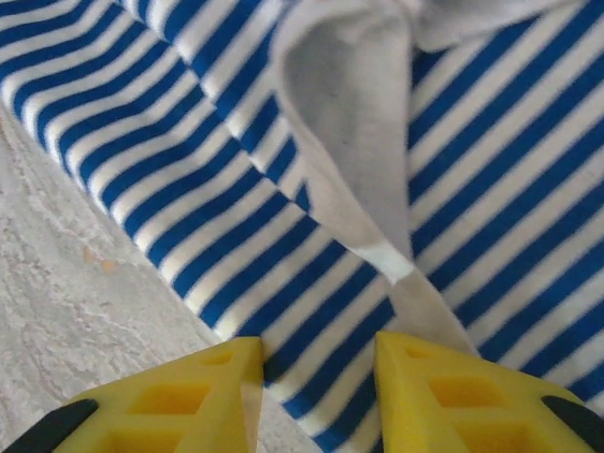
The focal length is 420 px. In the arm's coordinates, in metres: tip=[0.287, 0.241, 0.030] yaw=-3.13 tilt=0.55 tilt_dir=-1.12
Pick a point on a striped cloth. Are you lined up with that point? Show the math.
Striped cloth: at (96, 34)
Where the gripper would land: (321, 351)
Offset right in the picture ≈ -0.067 m
Offset up in the picture ≈ 0.086 m
Picture right, in the arm's axes = (cos(yaw), sin(yaw)) = (cos(-3.13), sin(-3.13)) = (-1.000, -0.012)
Picture up, in the arm's axes = (-sin(yaw), cos(yaw)) = (0.012, -1.000)
Move = offset right × picture right + offset up × picture up = -0.067 × (-1.000, -0.012) + 0.086 × (0.012, -1.000) = (0.068, -0.085) m
Goal = tip + move = (0.287, 0.241) + (0.068, -0.085) = (0.355, 0.156) m
Length of the move = √(0.068² + (-0.085)²) = 0.109 m
Lined up (within 0.02 m)? 0.109 ≥ 0.02, so no
